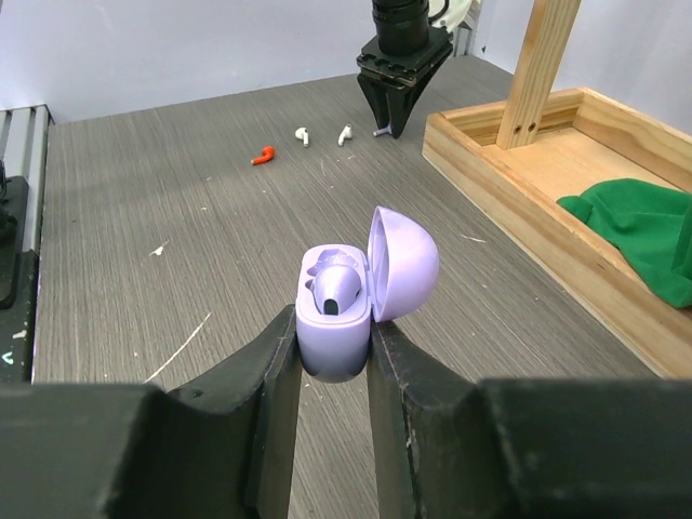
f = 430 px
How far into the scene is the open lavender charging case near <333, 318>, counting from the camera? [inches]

About 4 inches from the camera.

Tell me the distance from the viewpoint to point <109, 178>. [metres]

I'd estimate 0.47 metres.

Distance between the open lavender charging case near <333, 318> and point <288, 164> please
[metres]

About 0.41 metres, straight-line.

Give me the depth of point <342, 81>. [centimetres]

Estimated at 67 centimetres.

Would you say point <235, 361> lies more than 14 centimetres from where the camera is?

no

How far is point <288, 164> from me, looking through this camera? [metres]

I'd say 0.49 metres.

